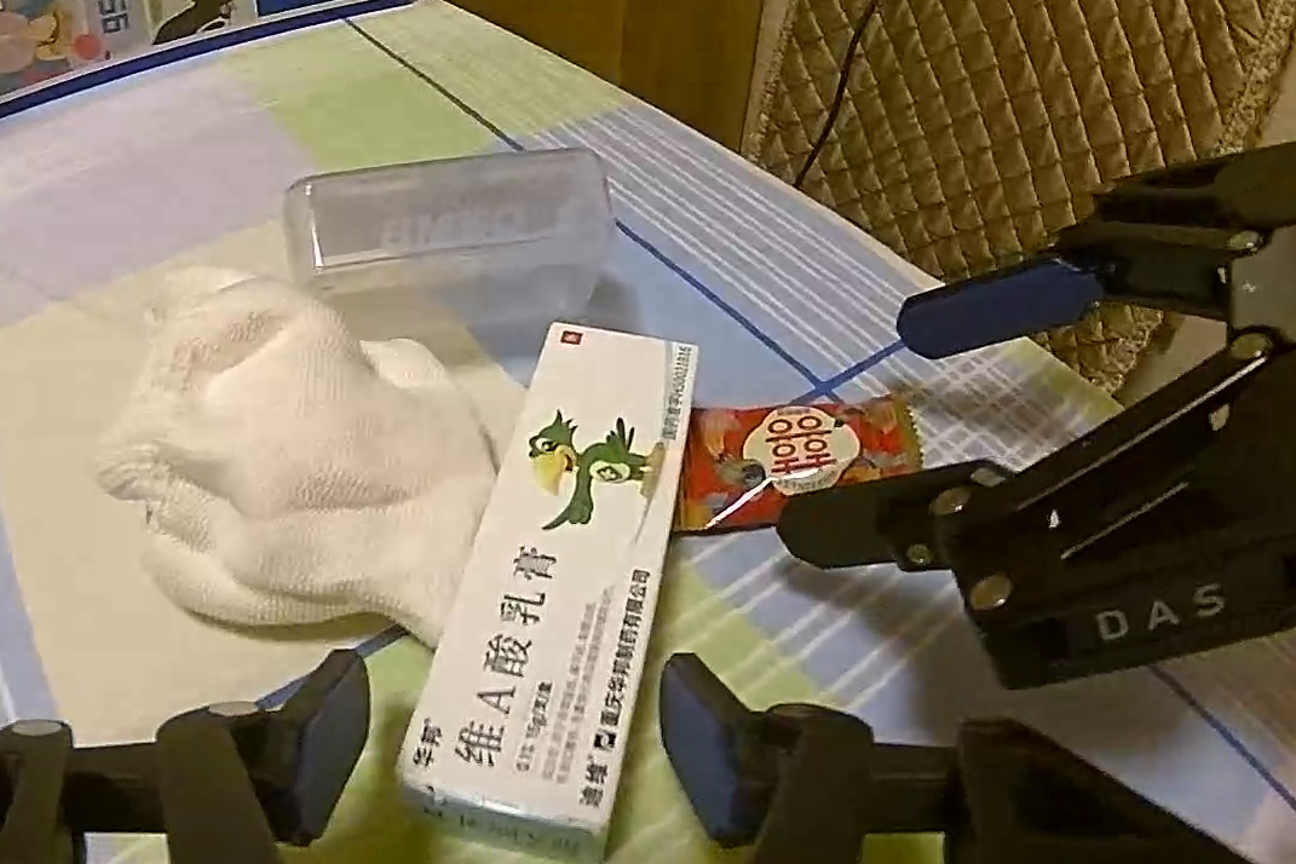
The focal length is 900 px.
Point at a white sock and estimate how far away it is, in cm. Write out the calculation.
Pixel: (297, 470)
Edges: (123, 406), (476, 534)
Apparent size = √((476 − 123)² + (534 − 406)²) = 375 px
Physical size ≈ 8.1 cm
Depth = focal length × physical size ÷ apparent size = 900 × 8.1 ÷ 375 = 19.4 cm
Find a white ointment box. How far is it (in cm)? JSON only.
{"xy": [556, 586], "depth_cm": 17.5}
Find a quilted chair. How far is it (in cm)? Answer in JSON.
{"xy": [1023, 33], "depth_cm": 55.6}
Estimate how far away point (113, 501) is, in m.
0.219
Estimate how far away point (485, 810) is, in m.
0.146
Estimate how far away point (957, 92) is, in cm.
62.3
